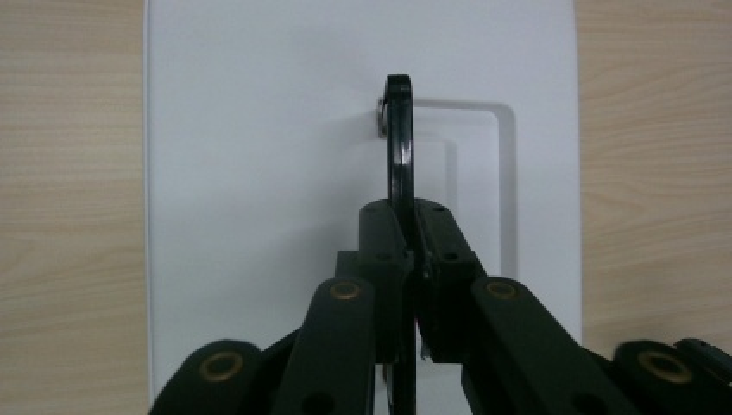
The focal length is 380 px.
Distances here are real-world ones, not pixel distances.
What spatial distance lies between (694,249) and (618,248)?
0.298 feet

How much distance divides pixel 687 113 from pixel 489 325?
0.419 metres

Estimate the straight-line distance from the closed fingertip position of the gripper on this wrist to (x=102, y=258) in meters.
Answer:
0.238

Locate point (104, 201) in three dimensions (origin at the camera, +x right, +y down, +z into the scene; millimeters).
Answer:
(-178, -4, 253)

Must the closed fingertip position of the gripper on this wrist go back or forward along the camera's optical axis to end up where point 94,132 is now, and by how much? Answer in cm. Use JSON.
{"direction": "forward", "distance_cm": 13.7}

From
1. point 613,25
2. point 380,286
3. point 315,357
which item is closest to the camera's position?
point 315,357

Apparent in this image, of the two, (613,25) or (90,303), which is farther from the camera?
(613,25)

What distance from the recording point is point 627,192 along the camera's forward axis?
0.345 metres

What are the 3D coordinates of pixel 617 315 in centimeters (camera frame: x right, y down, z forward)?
(23.8, 10.2, 35.2)

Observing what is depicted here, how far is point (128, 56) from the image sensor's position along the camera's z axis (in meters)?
0.252

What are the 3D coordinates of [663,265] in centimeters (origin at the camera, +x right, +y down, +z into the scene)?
(28.9, 5.6, 36.0)

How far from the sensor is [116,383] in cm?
26.1

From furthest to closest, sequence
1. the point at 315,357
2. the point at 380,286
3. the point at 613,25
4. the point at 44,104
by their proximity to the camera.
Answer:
the point at 613,25
the point at 44,104
the point at 380,286
the point at 315,357

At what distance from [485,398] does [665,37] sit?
0.418 meters

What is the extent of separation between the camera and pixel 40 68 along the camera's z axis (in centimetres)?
24.3

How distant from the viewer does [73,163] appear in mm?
248

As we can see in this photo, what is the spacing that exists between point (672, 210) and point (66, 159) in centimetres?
50.8

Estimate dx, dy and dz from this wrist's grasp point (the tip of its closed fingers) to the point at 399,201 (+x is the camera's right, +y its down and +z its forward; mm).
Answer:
(0, -9, 0)

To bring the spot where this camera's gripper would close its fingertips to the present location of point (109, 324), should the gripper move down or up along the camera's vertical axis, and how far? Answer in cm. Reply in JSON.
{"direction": "down", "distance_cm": 7.3}

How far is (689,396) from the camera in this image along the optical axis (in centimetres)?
5.2

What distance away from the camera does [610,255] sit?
0.346 meters

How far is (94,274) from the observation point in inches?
9.99

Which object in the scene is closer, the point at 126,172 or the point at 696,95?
the point at 126,172

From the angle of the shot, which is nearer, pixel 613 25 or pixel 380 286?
pixel 380 286

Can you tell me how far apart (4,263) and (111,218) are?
0.227 feet

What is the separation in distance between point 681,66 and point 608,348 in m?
0.273

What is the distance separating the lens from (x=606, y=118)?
33.5 cm
